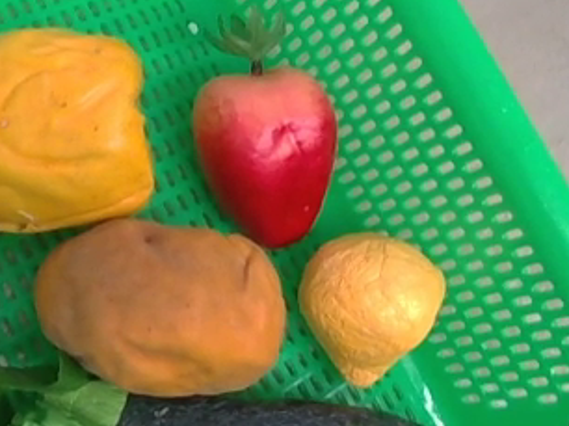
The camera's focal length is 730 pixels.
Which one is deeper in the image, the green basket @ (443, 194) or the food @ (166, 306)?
the green basket
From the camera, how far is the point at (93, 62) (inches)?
9.0 in
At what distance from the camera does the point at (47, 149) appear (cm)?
22.2 cm
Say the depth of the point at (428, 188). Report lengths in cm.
29.5 cm
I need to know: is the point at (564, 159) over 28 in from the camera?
no
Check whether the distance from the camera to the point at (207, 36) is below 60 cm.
yes
